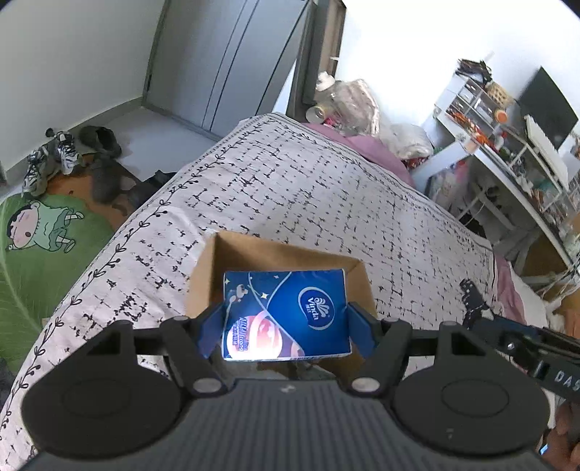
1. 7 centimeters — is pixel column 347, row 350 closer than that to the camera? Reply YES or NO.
NO
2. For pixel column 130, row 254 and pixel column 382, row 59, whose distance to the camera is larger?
Pixel column 382, row 59
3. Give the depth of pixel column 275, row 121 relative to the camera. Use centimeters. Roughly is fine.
~61 centimeters
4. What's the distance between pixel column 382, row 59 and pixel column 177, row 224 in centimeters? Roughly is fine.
~106 centimeters
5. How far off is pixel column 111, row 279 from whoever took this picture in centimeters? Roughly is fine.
~24 centimeters
